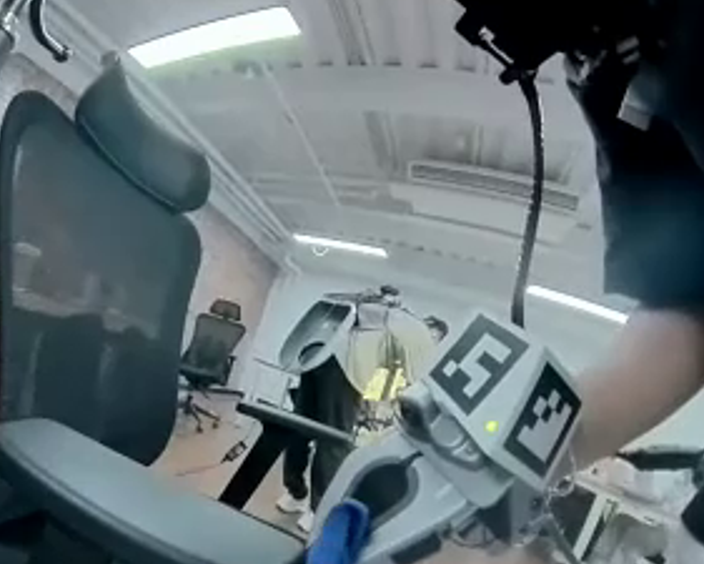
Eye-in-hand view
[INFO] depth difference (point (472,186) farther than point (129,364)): 2.9 metres.
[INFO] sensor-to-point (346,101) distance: 2.9 metres.
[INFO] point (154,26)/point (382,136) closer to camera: Point (154,26).
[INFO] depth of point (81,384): 0.4 metres.
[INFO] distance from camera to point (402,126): 3.2 metres.
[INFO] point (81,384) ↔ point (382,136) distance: 3.3 metres.
